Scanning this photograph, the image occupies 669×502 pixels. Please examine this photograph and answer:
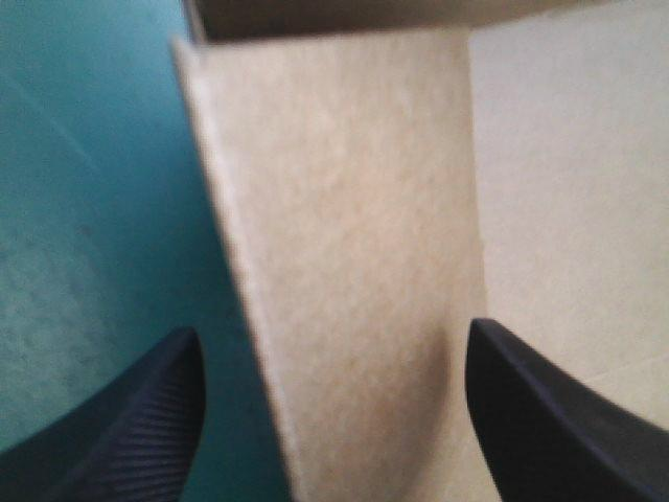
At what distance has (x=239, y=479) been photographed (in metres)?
0.205

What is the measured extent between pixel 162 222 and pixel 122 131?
3.3cm

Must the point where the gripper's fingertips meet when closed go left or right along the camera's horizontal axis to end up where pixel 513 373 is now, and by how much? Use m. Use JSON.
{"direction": "right", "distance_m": 0.031}

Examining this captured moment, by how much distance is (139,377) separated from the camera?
0.303 ft

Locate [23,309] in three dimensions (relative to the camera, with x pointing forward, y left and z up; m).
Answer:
(0.179, 0.105, -0.029)

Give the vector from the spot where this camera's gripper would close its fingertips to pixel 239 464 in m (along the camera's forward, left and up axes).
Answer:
(0.084, 0.037, -0.062)

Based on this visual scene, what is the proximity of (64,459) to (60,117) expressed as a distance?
131mm

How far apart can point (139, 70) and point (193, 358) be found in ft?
0.345

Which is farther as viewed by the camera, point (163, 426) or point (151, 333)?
point (151, 333)

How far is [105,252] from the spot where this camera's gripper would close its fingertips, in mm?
101

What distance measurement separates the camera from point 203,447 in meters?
0.199

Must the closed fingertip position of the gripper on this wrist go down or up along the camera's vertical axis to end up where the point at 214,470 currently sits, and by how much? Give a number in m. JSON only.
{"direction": "down", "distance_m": 0.063}

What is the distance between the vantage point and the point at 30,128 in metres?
0.168

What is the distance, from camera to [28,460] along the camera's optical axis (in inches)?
2.70

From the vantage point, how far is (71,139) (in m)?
0.171

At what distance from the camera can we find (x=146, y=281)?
184 mm

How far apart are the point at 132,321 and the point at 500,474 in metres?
0.134

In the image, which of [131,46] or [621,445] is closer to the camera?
[621,445]

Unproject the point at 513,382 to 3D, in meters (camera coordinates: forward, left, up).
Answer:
(0.093, -0.033, -0.028)

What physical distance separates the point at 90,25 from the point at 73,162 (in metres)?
0.044

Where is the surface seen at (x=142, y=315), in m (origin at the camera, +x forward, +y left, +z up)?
(0.186, 0.067, -0.032)

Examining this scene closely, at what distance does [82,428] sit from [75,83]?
127 millimetres

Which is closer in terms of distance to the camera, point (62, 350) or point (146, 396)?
point (146, 396)

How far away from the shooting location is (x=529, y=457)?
8.8 centimetres

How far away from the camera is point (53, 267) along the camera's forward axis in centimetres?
17.8
